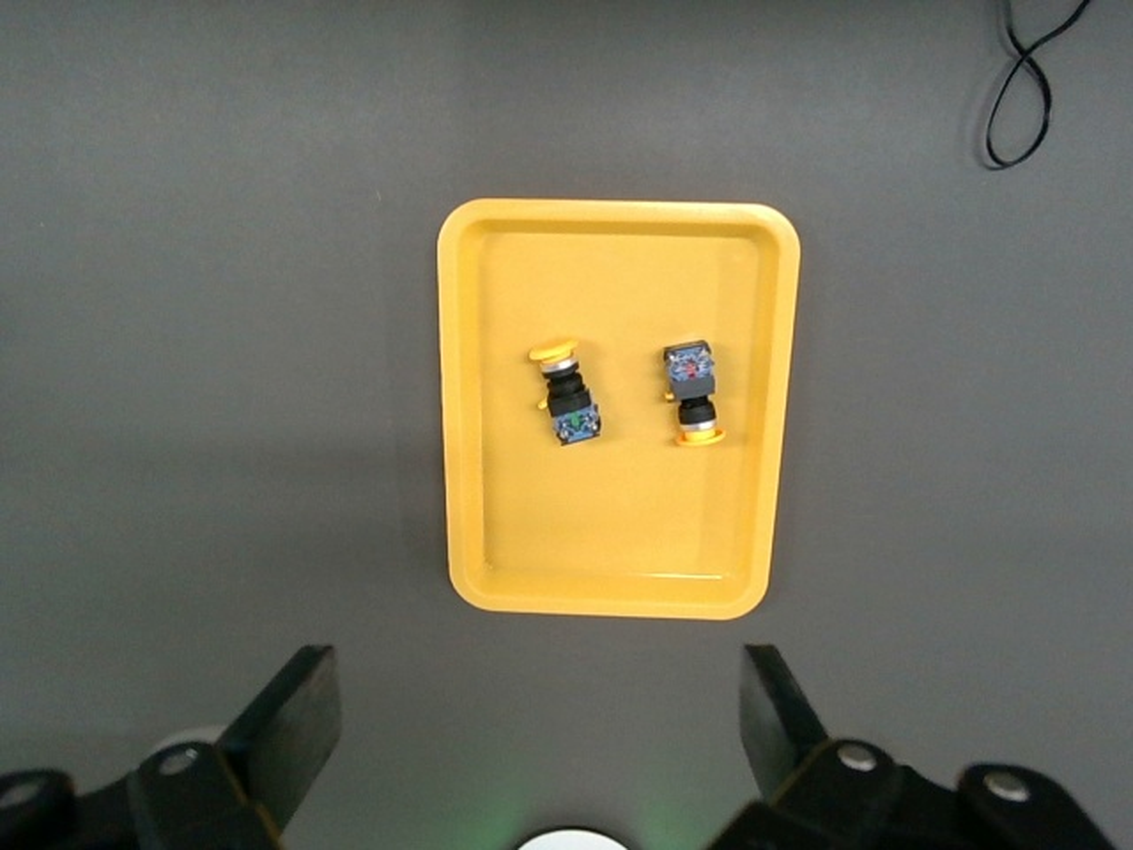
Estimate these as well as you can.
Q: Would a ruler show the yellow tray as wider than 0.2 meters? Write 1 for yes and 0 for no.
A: 1
